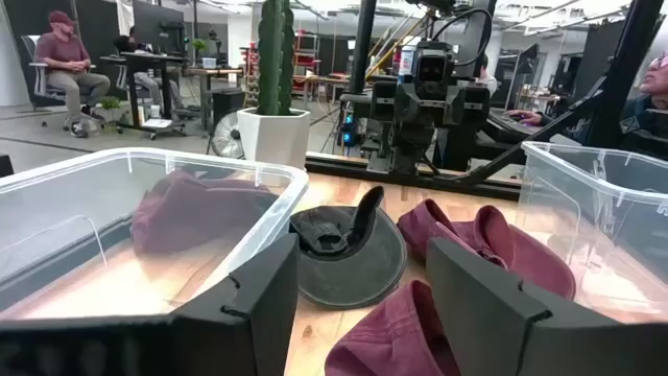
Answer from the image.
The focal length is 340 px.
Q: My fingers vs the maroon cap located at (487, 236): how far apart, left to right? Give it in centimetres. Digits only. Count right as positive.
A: 17.9
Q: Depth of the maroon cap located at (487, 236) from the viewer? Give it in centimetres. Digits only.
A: 42.5
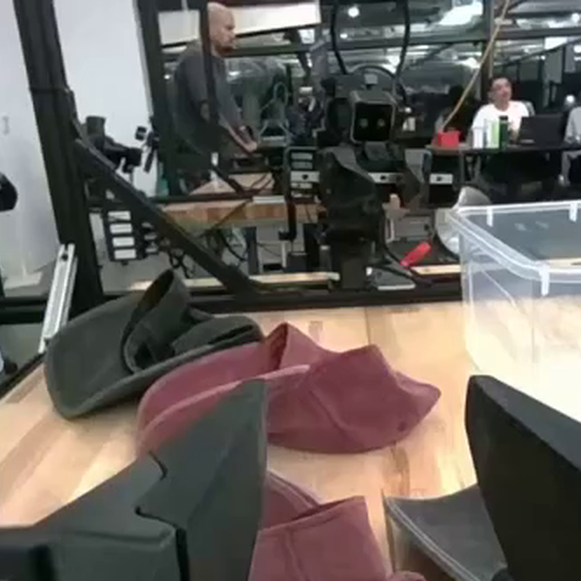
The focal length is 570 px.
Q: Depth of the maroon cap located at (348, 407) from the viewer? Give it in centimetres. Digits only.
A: 43.7
